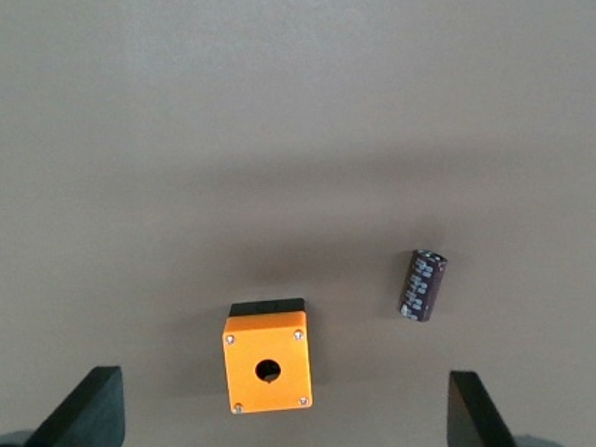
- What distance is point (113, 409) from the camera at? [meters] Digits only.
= 0.152
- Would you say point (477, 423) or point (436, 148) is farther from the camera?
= point (436, 148)
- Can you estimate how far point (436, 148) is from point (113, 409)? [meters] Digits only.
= 0.404
